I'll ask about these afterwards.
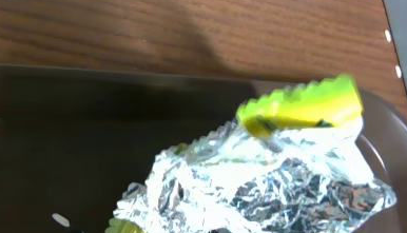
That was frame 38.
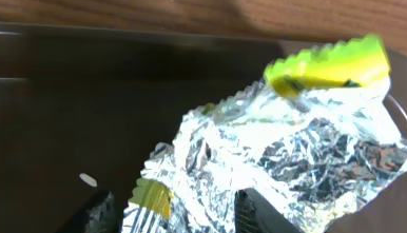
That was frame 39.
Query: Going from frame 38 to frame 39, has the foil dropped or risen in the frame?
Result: risen
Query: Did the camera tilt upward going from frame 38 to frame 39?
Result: no
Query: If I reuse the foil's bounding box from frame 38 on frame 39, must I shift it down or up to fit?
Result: up
